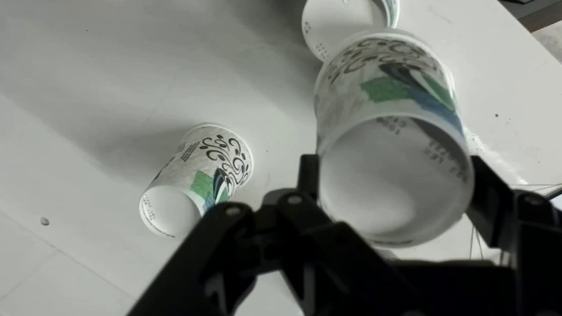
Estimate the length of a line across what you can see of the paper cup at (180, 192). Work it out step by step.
True size ≈ 12.9 cm
Edges: (147, 226), (238, 136)
Apparent size = sqrt((238 - 147)^2 + (226 - 136)^2) = 128 px
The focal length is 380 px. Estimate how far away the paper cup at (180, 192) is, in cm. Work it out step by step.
Depth = focal length * true size / apparent size = 380 * 12.9 / 128 = 38.3 cm
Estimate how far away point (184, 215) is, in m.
0.344
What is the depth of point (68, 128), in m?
0.451
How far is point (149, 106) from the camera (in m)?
0.426
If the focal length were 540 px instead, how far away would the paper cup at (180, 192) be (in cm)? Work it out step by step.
Depth = focal length * true size / apparent size = 540 * 12.9 / 128 = 54.4 cm
